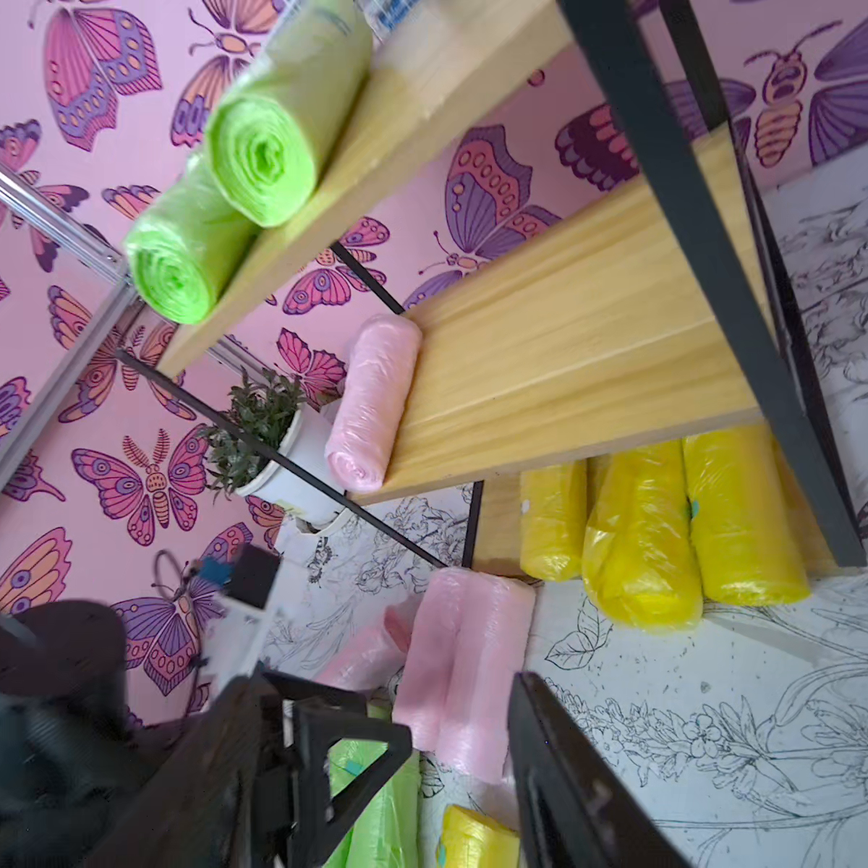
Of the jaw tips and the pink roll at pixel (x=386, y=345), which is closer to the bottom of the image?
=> The jaw tips are closer to the bottom edge than the pink roll at pixel (x=386, y=345).
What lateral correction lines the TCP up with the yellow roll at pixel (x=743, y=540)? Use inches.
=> Best guess: 8.5 in to the right.
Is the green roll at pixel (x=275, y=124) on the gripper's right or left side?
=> Left for the green roll at pixel (x=275, y=124).
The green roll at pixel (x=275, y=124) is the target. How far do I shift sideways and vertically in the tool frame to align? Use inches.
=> Move 1.7 in to the left and 4.0 in up.
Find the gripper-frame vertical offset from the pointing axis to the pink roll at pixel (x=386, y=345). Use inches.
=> In the gripper's own frame, the vertical correction needed to align with the pink roll at pixel (x=386, y=345) is 1.3 in down.
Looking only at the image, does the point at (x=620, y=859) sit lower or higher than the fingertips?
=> The point at (x=620, y=859) is lower in the image.
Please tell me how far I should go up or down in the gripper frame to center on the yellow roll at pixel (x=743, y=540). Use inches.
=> Shift 4.0 in down.
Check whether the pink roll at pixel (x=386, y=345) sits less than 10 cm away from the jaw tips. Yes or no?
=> no
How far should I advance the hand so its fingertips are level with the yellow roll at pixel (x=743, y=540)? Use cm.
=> Something like 17.3 cm.
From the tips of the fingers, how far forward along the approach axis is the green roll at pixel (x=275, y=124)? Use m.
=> Roughly 0.162 m.
